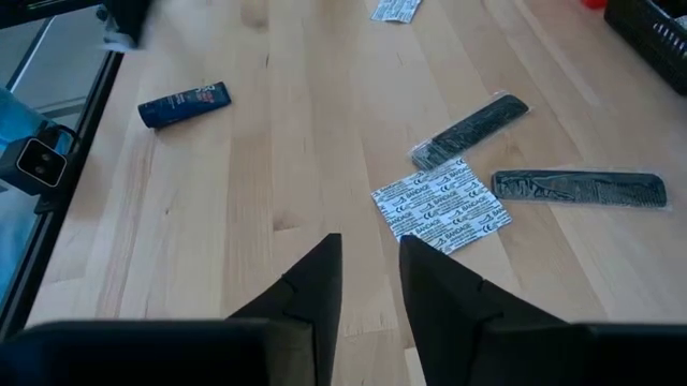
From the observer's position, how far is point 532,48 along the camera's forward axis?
384 mm

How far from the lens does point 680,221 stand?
26.0 cm

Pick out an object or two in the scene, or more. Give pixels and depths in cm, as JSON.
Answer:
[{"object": "bandage packets", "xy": [440, 206], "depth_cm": 30.1}]

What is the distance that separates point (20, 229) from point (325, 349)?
0.450 metres

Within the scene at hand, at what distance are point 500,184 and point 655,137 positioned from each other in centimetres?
14.1

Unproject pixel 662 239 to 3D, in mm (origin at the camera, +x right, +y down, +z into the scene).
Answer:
(238, 36, 256)

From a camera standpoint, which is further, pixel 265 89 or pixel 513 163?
pixel 265 89

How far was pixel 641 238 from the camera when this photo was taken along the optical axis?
10.18 inches

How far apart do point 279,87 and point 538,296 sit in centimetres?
34.3

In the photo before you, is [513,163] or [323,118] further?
[323,118]

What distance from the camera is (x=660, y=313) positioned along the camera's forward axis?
231mm

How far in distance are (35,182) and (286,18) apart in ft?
1.208

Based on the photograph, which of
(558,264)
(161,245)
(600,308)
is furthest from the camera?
(161,245)

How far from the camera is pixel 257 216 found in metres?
0.328

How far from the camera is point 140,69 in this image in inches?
19.74

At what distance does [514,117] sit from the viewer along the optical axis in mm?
338

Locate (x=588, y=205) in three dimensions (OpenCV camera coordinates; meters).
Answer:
(0.200, 0.012, 0.279)

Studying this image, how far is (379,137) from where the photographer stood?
354mm
